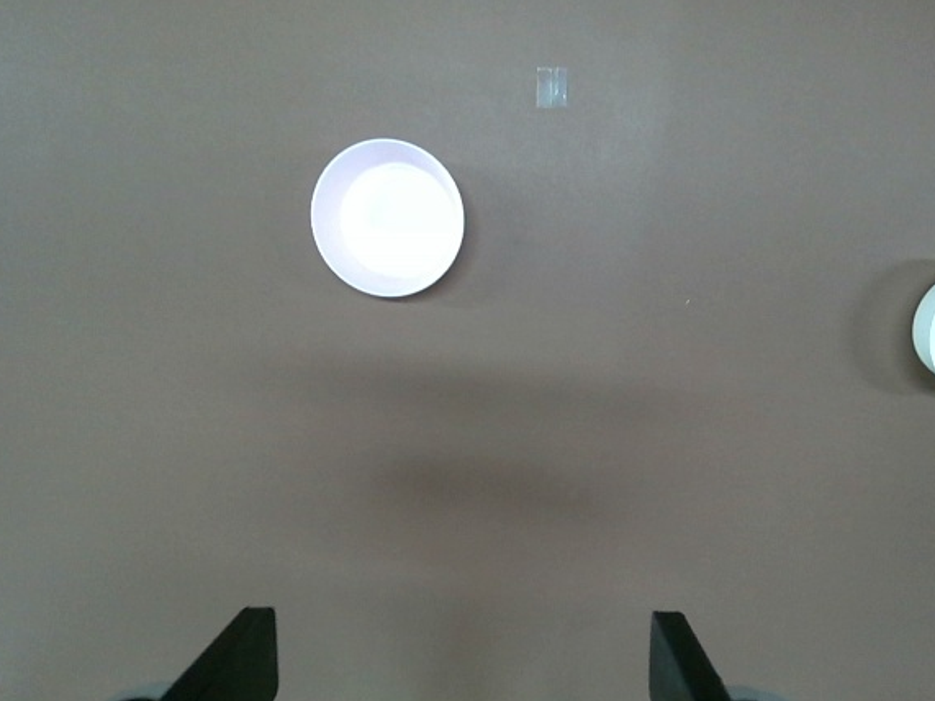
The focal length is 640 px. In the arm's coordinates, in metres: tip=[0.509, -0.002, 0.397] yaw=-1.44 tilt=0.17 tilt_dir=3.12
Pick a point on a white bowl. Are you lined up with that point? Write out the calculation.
White bowl: pixel (387, 200)
Going straight down, the gripper lands at: (505, 337)
Error right in the image ≈ -0.097 m
Error up in the image ≈ 0.117 m
Image right, in the arm's axes = (cos(yaw), sin(yaw)) = (cos(-1.44), sin(-1.44)) = (0.130, -0.991)
Image up, in the arm's axes = (-sin(yaw), cos(yaw)) = (0.991, 0.130)
Move = error right * image right + error up * image up = -0.097 * (0.130, -0.991) + 0.117 * (0.991, 0.130) = (0.103, 0.111) m
Target = tip + move = (0.509, -0.002) + (0.103, 0.111) = (0.612, 0.109) m
Distance to move = sqrt(0.103^2 + 0.111^2) = 0.151 m
Lined up (within 0.02 m)? 0.151 >= 0.02, so no
